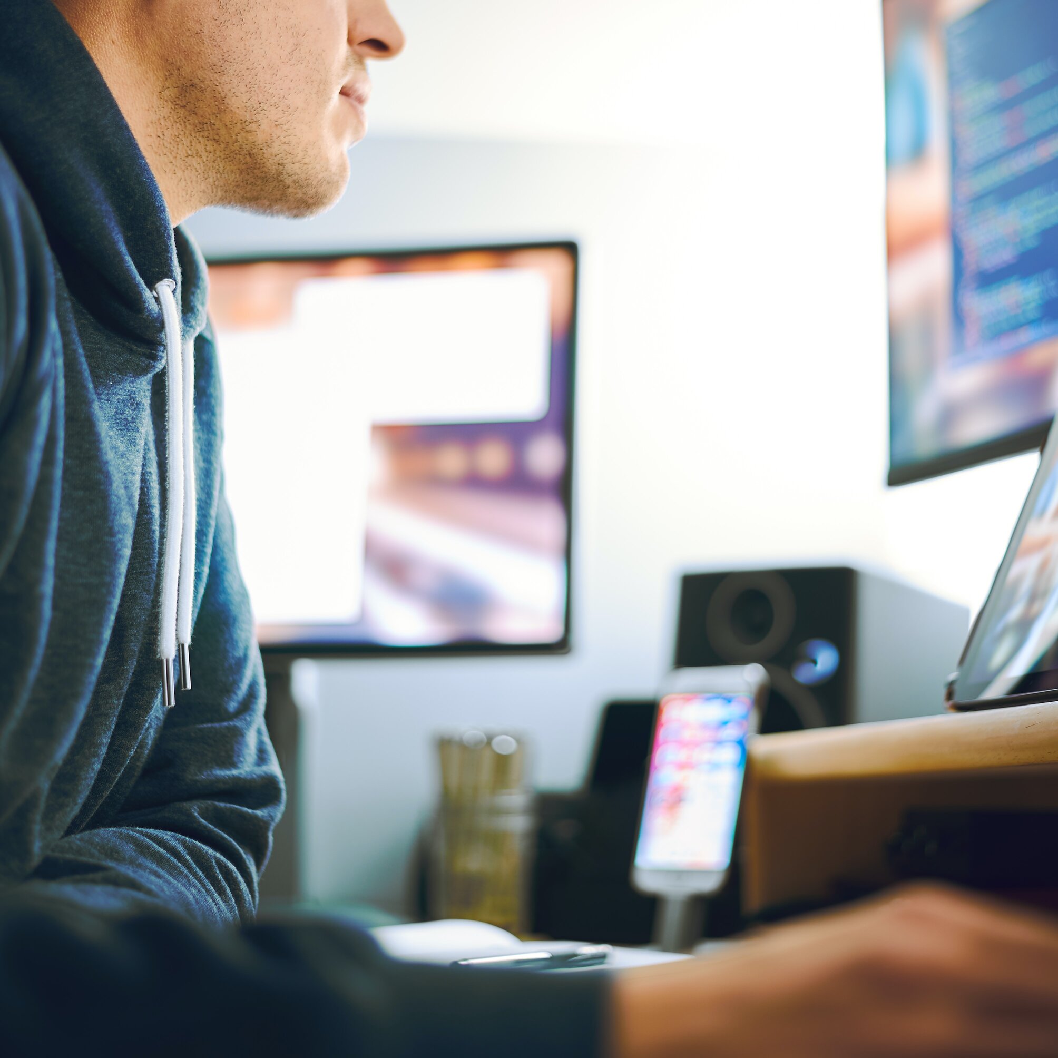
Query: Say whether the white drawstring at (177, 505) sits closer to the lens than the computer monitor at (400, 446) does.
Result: Yes.
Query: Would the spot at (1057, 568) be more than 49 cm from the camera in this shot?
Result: Yes.
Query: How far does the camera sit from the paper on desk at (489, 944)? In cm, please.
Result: Roughly 87.9 cm.
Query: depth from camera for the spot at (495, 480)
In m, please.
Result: Roughly 1.507 m.
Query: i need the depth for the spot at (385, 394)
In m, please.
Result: Roughly 1.561 m.
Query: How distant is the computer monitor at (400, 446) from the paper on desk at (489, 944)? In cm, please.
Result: Roughly 73.1 cm.
